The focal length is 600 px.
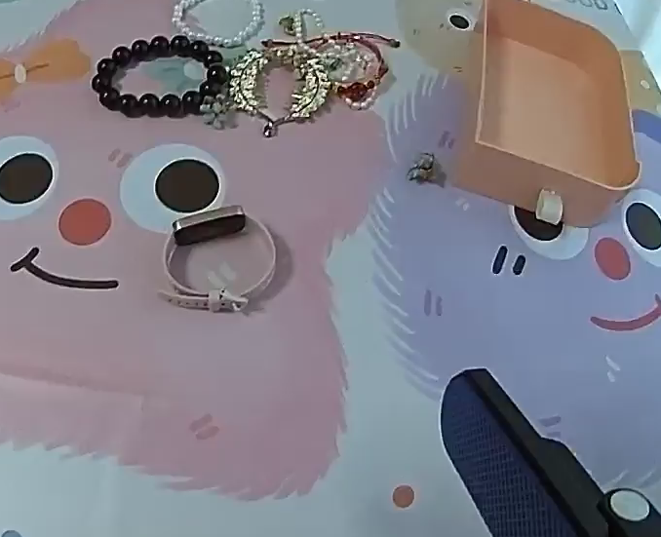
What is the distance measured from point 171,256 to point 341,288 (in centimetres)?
10.6

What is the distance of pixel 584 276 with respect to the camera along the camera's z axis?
39.9cm

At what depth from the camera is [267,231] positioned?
0.374 metres

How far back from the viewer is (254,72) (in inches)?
16.79

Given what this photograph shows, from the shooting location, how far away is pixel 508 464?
9.6 cm

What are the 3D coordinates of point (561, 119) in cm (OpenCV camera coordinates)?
(19.4, -11.4, 45.9)

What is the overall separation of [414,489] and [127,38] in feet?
1.262

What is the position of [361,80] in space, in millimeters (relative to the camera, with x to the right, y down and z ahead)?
(27, -141, 442)

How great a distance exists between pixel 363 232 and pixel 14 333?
8.87 inches

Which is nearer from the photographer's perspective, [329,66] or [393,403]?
[393,403]

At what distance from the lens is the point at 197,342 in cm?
33.7

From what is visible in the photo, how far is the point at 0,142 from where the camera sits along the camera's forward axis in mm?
371

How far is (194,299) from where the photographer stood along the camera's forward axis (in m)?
0.343

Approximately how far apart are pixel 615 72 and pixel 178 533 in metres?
0.467

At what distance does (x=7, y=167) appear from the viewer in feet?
1.193

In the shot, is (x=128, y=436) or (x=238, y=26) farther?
(x=238, y=26)

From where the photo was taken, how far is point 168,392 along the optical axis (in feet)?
1.056

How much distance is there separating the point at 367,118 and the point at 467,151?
0.082 m

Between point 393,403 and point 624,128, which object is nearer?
point 393,403

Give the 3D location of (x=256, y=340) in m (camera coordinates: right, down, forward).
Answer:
(-0.042, 0.042, 0.344)

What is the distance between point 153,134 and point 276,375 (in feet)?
0.615

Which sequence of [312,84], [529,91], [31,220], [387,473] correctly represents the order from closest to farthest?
[387,473]
[31,220]
[312,84]
[529,91]

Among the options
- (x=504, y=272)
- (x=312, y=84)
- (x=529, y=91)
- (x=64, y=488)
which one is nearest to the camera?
(x=64, y=488)
